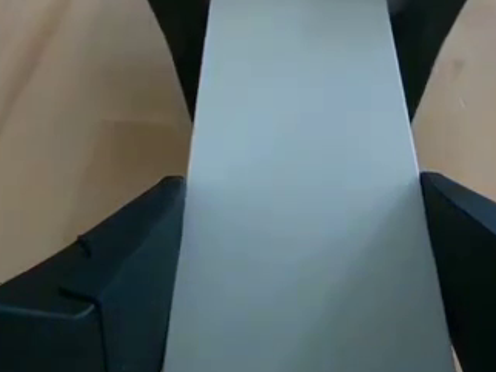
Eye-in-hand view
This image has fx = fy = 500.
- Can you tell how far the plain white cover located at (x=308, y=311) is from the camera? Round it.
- 0.09 m.
